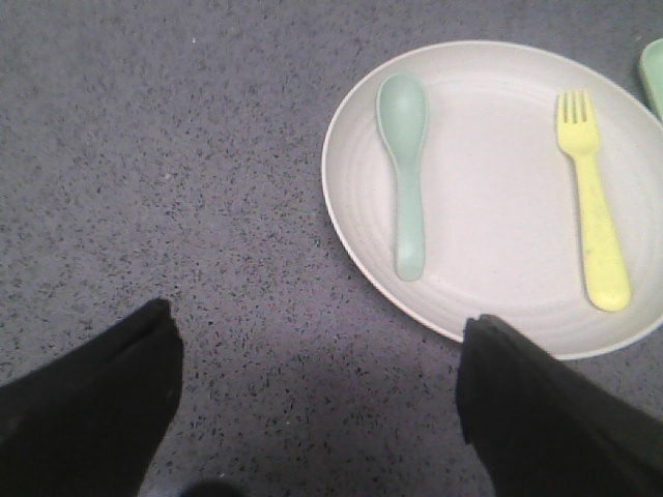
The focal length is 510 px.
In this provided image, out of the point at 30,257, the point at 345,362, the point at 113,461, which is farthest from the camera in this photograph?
the point at 30,257

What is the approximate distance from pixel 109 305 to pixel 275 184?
0.400 feet

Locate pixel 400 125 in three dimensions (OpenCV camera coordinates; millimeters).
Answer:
(45, -66, 335)

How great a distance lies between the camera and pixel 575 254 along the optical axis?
1.026ft

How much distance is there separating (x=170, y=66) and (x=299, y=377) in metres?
0.25

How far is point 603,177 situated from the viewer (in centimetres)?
34.1

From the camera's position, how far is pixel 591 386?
0.08 m

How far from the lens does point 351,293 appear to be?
0.30m

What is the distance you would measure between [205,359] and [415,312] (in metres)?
0.12

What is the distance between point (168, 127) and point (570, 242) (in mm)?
274

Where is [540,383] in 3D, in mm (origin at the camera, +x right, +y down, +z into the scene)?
(33, 25, 81)

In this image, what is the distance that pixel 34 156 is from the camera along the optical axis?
1.106 feet

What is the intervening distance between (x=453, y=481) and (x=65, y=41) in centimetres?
40.0

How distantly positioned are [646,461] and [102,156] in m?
0.34

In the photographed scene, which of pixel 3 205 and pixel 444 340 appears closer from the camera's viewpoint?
pixel 444 340

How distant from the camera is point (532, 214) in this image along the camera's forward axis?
326 mm

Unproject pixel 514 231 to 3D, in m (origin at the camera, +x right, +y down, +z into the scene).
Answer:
(0.114, 0.004, 0.319)

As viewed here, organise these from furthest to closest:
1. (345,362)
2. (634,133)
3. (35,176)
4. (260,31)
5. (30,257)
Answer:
(260,31) → (634,133) → (35,176) → (30,257) → (345,362)

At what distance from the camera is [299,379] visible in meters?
0.27

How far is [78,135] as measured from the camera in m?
0.35

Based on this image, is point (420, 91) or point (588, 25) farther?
point (588, 25)

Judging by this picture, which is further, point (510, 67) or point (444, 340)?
point (510, 67)

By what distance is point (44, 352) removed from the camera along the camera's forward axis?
0.901ft
